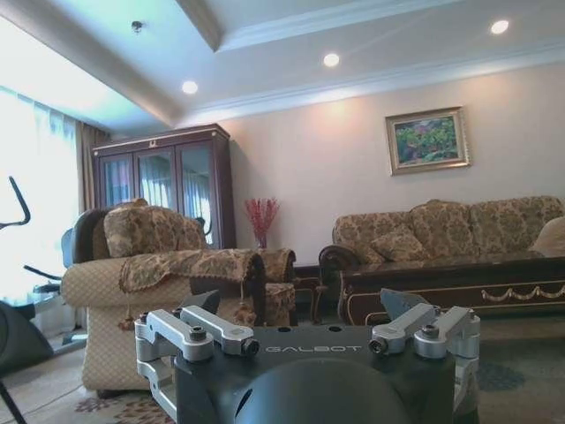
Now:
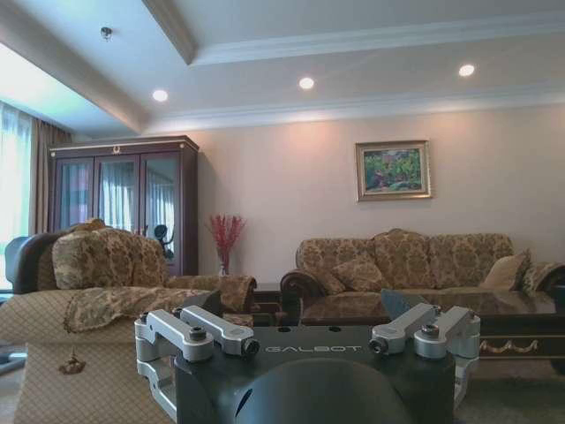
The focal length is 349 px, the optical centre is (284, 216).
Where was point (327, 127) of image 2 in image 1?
[356, 103]
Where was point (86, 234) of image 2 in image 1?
[133, 207]
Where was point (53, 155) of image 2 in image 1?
[96, 153]
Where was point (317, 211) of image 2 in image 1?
[351, 188]
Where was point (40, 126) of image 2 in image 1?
[82, 129]
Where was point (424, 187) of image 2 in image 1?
[460, 155]
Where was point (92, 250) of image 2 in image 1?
[139, 221]
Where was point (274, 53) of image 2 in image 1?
[298, 30]
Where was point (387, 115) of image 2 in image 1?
[416, 85]
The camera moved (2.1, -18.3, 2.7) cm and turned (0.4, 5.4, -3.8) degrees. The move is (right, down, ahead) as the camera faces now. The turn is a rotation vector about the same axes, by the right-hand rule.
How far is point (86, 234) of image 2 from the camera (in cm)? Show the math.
Same point in image 1: (133, 207)
Lens distortion: small
With the camera's turn undone = (133, 207) rotated by (-0.4, -5.4, 3.8) degrees = (93, 197)
Parallax in y = 197 - 234 = -37 px
Pixels from centre = 197 - 216 = -19 px
Depth = (focal length * move down - pixels from centre * move ahead) / parallax = (349 * (-18.3) - (-19) * 2.7) / (-37) = (-6386.7 - (-51.3)) / (-37) = -6335.4 / (-37) = 171.2 cm
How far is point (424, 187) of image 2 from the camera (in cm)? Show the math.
Same point in image 1: (460, 155)
Lens distortion: small
With the camera's turn undone = (460, 155) rotated by (-0.4, -5.4, 3.8) degrees = (424, 170)
Parallax in y = 170 - 187 = -17 px
Pixels from centre = 170 - 216 = -46 px
Depth = (focal length * move down - pixels from centre * move ahead) / parallax = (349 * (-18.3) - (-46) * 2.7) / (-17) = (-6386.7 - (-124.2)) / (-17) = -6262.5 / (-17) = 368.4 cm
